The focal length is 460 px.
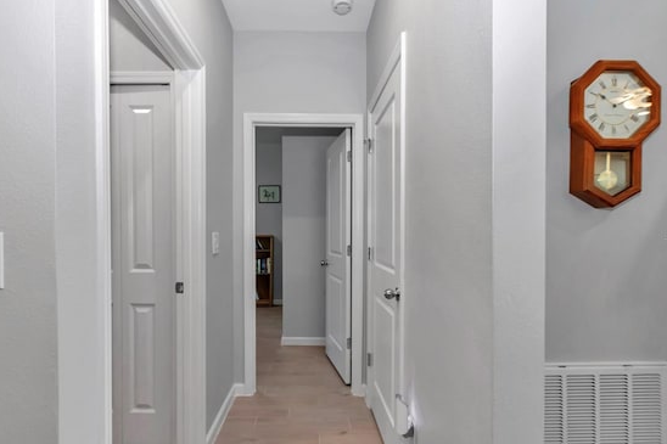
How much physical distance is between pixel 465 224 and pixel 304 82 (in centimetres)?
240

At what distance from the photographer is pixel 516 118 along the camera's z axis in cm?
108

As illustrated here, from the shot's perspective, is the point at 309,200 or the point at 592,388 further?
the point at 309,200

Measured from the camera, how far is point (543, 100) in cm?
108

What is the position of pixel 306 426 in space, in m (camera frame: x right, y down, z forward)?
(-0.17, 1.25, 2.78)

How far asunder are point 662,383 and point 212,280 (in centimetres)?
207

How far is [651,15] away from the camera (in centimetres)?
170

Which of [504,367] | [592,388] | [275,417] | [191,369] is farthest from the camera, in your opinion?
[275,417]

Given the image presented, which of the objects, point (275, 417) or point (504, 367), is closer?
point (504, 367)

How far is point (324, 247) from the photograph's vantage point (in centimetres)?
474

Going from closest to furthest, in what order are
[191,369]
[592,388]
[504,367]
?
1. [504,367]
2. [592,388]
3. [191,369]

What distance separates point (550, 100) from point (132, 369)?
2359mm

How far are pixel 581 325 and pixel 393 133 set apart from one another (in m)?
1.18

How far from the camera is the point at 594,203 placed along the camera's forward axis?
1.64 metres

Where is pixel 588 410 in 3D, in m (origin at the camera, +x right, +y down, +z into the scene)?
(0.87, 0.65, 1.59)

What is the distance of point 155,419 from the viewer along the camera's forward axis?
8.00 feet

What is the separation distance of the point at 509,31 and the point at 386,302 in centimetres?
167

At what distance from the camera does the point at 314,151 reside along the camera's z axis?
4.85 m

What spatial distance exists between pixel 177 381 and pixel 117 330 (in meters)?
0.47

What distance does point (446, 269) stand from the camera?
4.80ft

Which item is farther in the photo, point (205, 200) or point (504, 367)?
point (205, 200)

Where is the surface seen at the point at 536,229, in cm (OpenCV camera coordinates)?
(47, 2, 108)

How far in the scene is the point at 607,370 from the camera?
1616 millimetres
